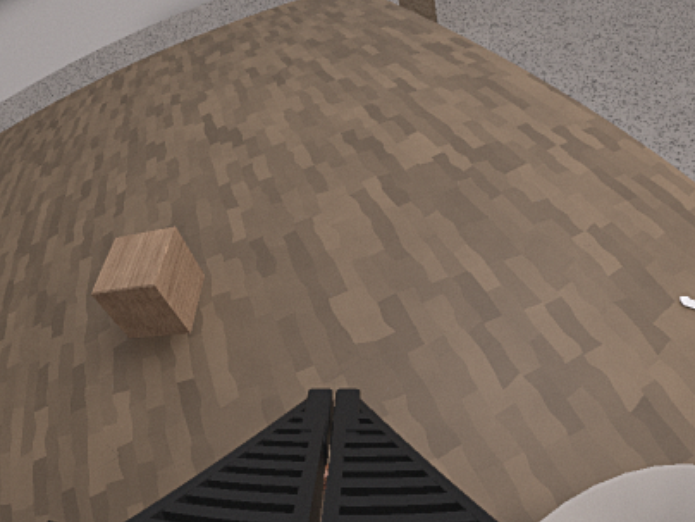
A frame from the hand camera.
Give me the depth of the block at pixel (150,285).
27.7 cm.
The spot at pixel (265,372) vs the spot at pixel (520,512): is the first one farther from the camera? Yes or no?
Yes.
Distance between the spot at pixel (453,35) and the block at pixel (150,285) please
49.9 cm.
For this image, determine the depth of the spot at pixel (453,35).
56.5 cm.
